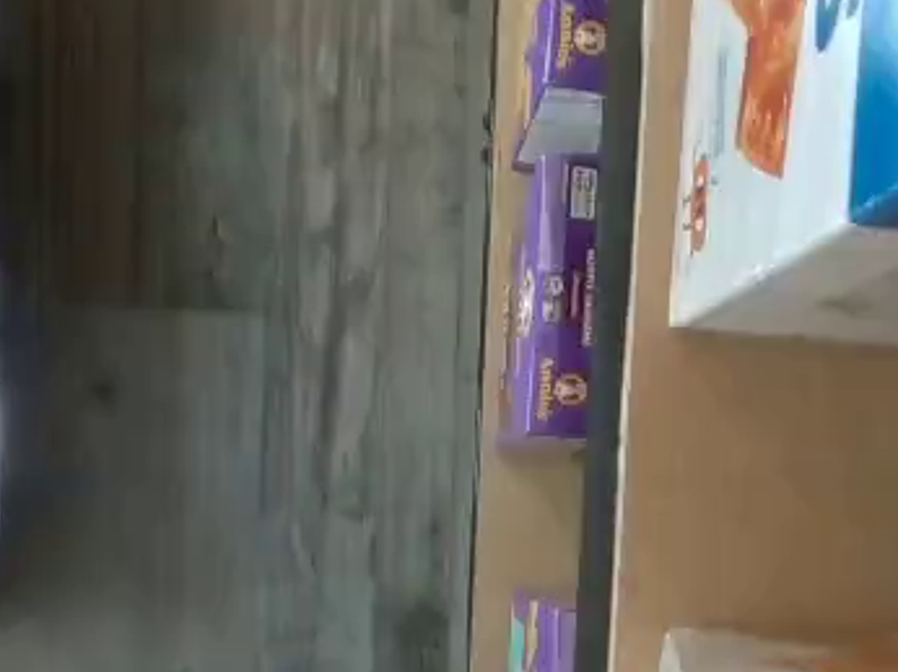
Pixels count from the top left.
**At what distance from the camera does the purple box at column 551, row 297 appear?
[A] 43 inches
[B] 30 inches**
B

